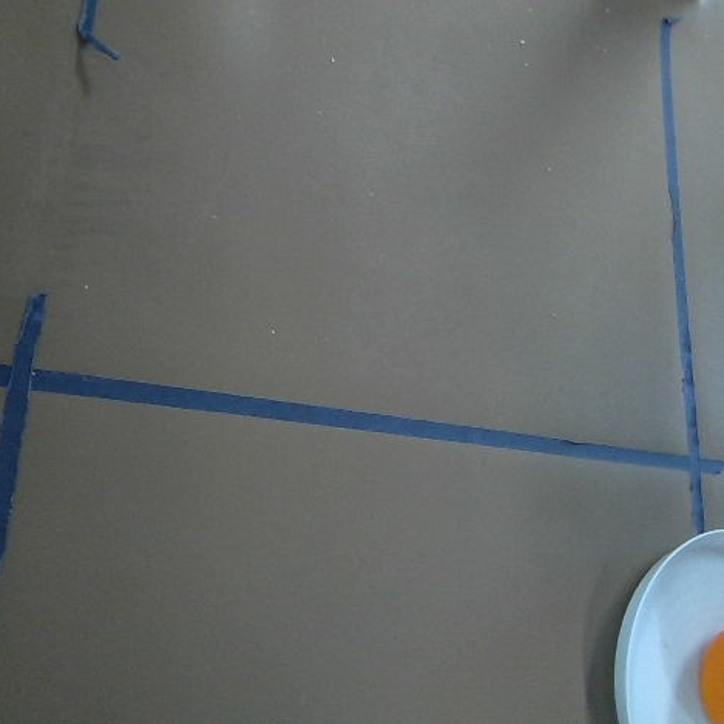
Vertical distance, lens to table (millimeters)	346
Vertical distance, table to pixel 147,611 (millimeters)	0
